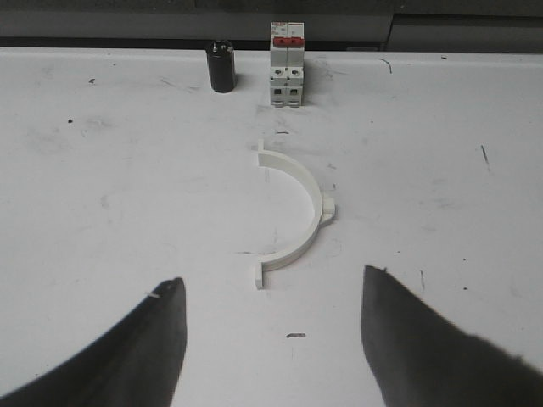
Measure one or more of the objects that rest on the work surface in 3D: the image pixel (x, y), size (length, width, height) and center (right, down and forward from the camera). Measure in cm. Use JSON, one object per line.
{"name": "white curved plastic bracket", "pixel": [324, 205], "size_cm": [13.9, 7.1, 1.7], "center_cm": [2.2, 0.7, 38.8]}

